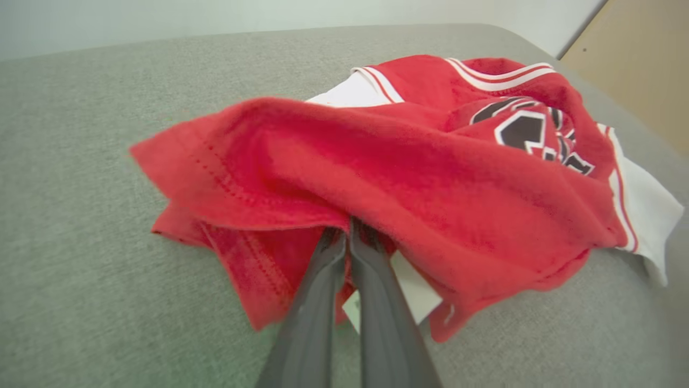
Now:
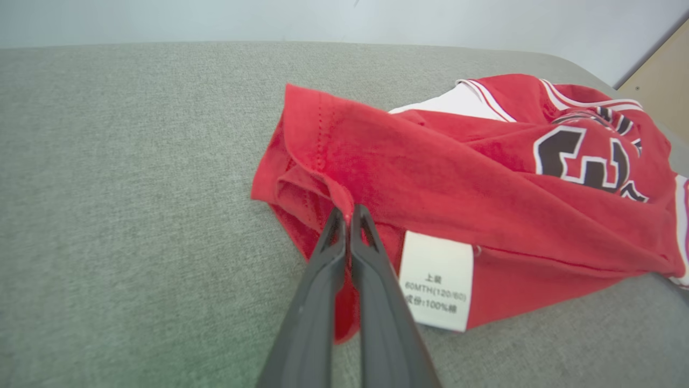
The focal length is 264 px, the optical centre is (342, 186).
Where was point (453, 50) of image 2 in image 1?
[366, 30]
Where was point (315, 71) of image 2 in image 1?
[175, 77]
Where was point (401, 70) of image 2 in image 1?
[290, 63]
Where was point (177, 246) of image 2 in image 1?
out of view
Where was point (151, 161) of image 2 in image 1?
out of view
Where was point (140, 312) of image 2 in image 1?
out of view
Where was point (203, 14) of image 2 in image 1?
[78, 15]
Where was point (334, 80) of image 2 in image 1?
[196, 85]
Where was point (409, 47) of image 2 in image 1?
[313, 32]
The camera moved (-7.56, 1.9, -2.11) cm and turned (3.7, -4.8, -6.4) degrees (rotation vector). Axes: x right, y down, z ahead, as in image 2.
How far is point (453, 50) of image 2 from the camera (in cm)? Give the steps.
Match in image 1: (366, 30)
Lens distortion: small
With the camera's turn undone = (366, 30) rotated by (-3.7, 4.8, 6.4) degrees = (403, 55)
Parallax in x = 403 - 453 = -50 px
Pixels from centre = 403 - 342 = 61 px
Depth = (focal length * move right - pixels from centre * move ahead) / parallax = (264 * (-7.56) - 61 * (-2.11)) / (-50) = (-1995.84 - (-128.71)) / (-50) = -1867.13 / (-50) = 37.3 cm
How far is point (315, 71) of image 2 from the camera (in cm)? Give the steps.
Match in image 1: (175, 77)
Lens distortion: small
With the camera's turn undone = (175, 77) rotated by (-3.7, 4.8, 6.4) degrees = (219, 85)
Parallax in x = 219 - 315 = -96 px
Pixels from centre = 219 - 342 = -123 px
Depth = (focal length * move right - pixels from centre * move ahead) / parallax = (264 * (-7.56) - (-123) * (-2.11)) / (-96) = (-1995.84 - 259.53) / (-96) = -2255.37 / (-96) = 23.5 cm
